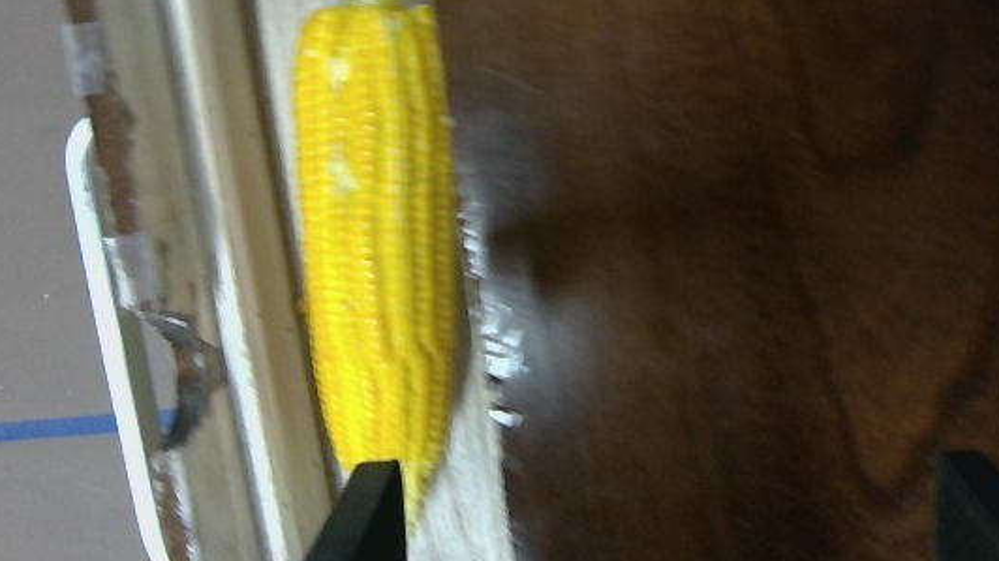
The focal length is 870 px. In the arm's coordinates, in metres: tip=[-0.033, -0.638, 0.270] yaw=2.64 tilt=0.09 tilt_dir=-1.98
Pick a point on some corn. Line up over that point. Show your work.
Corn: at (374, 145)
Spot straight below the gripper: (648, 386)
Offset right in the picture ≈ -0.081 m
Offset up in the picture ≈ 0.062 m
Picture right, in the arm's axes = (cos(yaw), sin(yaw)) = (cos(2.64), sin(2.64)) = (-0.877, 0.481)
Picture up, in the arm's axes = (-sin(yaw), cos(yaw)) = (-0.481, -0.877)
Move = offset right * picture right + offset up * picture up = -0.081 * (-0.877, 0.481) + 0.062 * (-0.481, -0.877) = (0.041, -0.093) m
Target = tip + move = (-0.033, -0.638) + (0.041, -0.093) = (0.008, -0.731) m
Distance to move = sqrt(0.041^2 + (-0.093)^2) = 0.102 m
Lined up already (within 0.02 m)? 0.102 >= 0.02, so no
